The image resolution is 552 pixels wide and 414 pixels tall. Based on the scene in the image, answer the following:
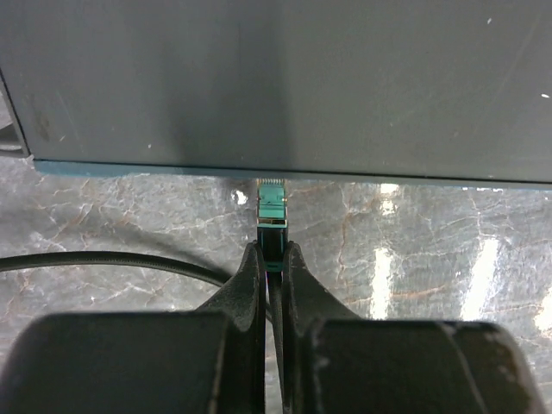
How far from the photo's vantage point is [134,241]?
6.66 inches

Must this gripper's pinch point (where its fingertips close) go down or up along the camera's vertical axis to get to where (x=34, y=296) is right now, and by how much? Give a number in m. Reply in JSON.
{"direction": "down", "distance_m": 0.031}

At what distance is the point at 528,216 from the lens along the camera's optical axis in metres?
0.167

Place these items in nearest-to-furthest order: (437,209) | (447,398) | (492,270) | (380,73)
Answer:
(447,398) → (380,73) → (437,209) → (492,270)

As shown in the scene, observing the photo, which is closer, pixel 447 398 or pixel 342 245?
pixel 447 398

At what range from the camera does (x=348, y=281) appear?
7.36 inches

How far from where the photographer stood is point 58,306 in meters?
0.192

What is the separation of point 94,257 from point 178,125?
11.2 centimetres

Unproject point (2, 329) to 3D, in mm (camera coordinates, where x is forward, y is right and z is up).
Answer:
(201, -168, -73)

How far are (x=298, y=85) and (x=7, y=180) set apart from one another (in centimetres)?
14.3

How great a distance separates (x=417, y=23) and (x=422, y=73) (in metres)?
0.012

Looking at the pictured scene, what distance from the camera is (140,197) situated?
0.513 feet

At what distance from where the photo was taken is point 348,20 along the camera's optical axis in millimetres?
83

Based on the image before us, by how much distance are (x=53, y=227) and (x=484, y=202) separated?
0.210m

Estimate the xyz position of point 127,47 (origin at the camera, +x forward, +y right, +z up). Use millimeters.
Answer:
(84, -39, 41)

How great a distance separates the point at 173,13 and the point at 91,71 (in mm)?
27

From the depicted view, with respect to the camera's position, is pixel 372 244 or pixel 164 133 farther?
pixel 372 244

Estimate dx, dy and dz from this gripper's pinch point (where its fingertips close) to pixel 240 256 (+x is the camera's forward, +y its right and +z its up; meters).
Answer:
(0.026, -0.019, -0.006)

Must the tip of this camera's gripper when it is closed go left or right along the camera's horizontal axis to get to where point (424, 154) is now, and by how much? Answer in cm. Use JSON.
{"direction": "right", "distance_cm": 4.5}

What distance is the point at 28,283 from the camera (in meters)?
0.182

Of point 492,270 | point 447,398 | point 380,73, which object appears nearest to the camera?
point 447,398

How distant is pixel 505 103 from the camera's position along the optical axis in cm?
9.4

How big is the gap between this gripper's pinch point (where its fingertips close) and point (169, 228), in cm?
5.6

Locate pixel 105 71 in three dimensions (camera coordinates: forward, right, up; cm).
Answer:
(8.7, -4.6, 3.6)

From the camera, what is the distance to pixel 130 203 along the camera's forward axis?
6.21 inches

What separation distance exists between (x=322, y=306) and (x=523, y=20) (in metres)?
0.087
